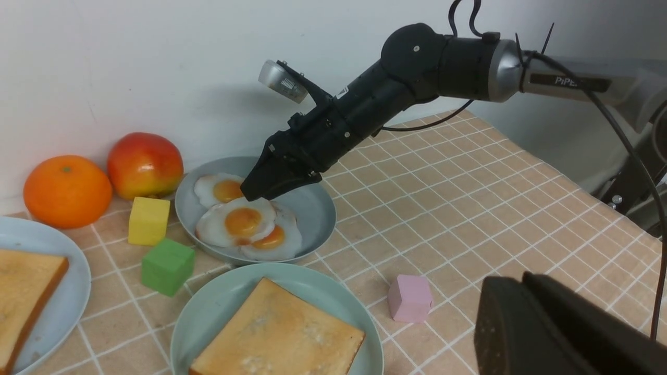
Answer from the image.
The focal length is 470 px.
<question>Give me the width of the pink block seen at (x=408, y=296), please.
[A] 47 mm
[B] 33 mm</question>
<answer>A</answer>
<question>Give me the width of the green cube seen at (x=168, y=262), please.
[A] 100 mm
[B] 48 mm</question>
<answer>B</answer>
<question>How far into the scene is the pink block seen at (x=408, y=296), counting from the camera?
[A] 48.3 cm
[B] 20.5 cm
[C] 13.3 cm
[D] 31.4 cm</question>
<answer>A</answer>
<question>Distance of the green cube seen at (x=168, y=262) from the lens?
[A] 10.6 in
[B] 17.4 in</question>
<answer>B</answer>
